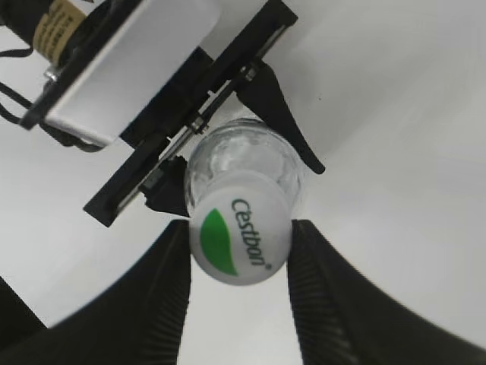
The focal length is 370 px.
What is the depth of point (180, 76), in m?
0.172
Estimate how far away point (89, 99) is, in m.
0.113
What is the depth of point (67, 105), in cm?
11.2
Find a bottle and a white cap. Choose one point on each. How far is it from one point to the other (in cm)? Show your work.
Bottle: at (245, 172), depth: about 11.4 cm
White cap: at (240, 226), depth: about 10.3 cm
Gap across the image: about 1.5 cm
Depth gap = 11.4 - 10.3 = 1.1 cm
Distance = sqrt(gap across the image^2 + depth gap^2) = sqrt(1.5^2 + 1.1^2) = 1.9 cm
